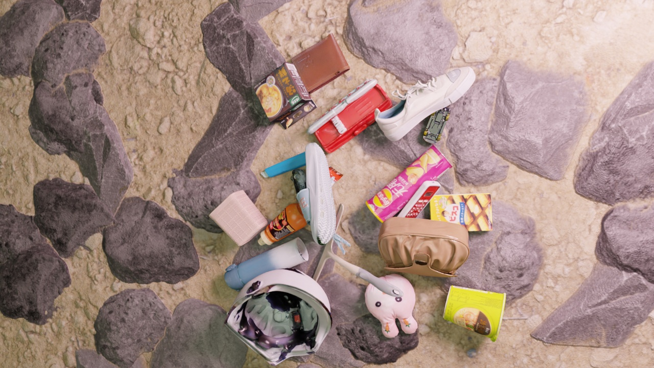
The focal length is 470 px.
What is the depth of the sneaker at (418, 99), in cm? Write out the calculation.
Opposite edges: (380, 129), (471, 67)
True size across the line of sight ≈ 25.0 cm
Size in the image = sqrt((471 - 380)^2 + (129 - 67)^2) = 110 px
Distance = focal length * true size / size in the image = 470 * 25.0 / 110 = 106.8 cm
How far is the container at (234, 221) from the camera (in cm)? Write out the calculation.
Opposite edges: (223, 200), (256, 234)
True size across the line of sight ≈ 12.0 cm
Size in the image = sqrt((256 - 223)^2 + (234 - 200)^2) = 47 px
Distance = focal length * true size / size in the image = 470 * 12.0 / 47 = 120.0 cm
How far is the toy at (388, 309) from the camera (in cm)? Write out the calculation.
Opposite edges: (392, 273), (392, 338)
True size across the line of sight ≈ 15.6 cm
Size in the image = 338 - 273 = 65 px
Distance = focal length * true size / size in the image = 470 * 15.6 / 65 = 112.8 cm
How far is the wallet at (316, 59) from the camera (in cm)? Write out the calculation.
Opposite edges: (300, 77), (342, 51)
True size across the line of sight ≈ 12.0 cm
Size in the image = sqrt((342 - 300)^2 + (77 - 51)^2) = 49 px
Distance = focal length * true size / size in the image = 470 * 12.0 / 49 = 115.1 cm
